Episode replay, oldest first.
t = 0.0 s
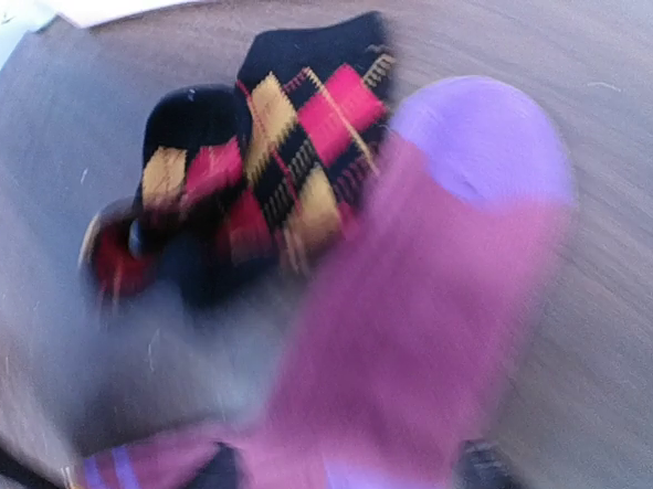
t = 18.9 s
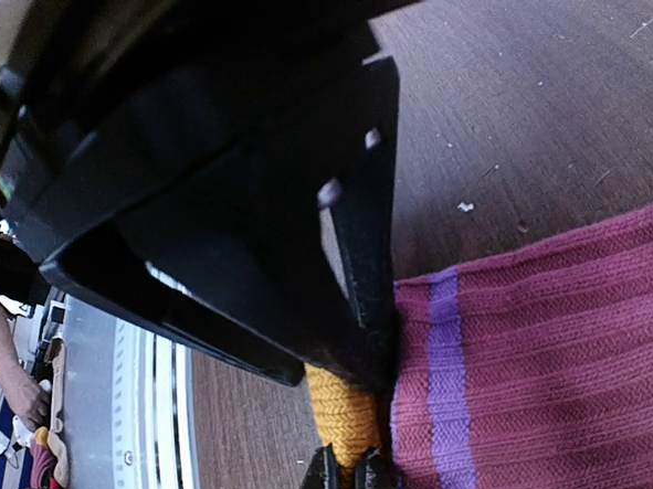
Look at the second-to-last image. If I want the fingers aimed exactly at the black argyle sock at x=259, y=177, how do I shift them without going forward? The move is 3.9 cm to the left and 5.7 cm up.
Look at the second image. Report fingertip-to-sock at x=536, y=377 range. I estimate 5.4 cm.
